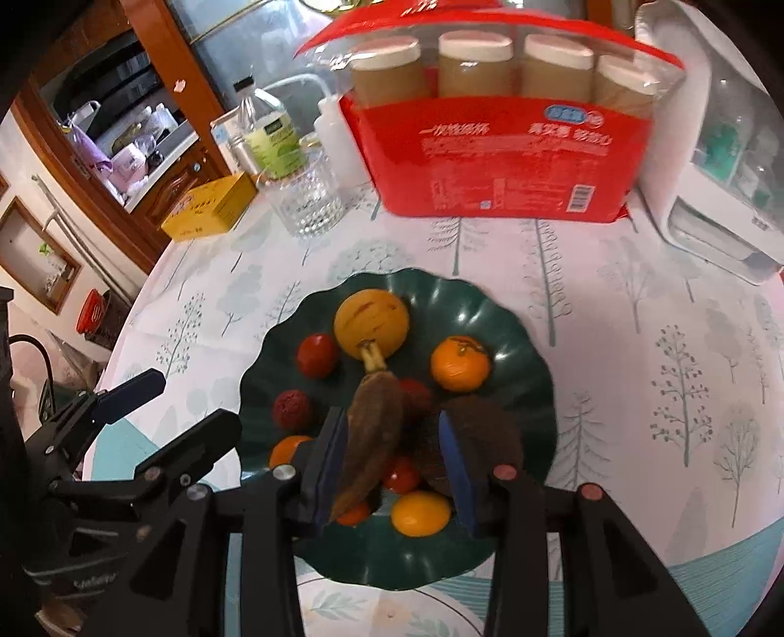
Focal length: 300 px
If you swept your eyes up from the bottom edge of the picture, which of the yellow round fruit seen at (371, 324) or the dark brown fruit seen at (490, 431) would you come to first?
The dark brown fruit
If the dark brown fruit seen at (490, 431) were mistakenly moved to exactly where the yellow round fruit seen at (371, 324) is, would it shift to the left or right?
Left
